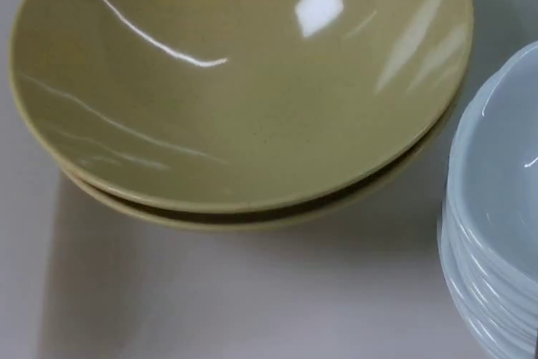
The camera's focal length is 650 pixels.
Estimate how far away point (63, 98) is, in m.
0.323
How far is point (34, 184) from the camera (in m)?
0.364
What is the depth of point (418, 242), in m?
0.352
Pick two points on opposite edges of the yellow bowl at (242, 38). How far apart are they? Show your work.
Real size ≈ 21.6 cm
Edge pixels: (11, 58), (468, 58)
Size in the image = 468 − 11 = 457 px
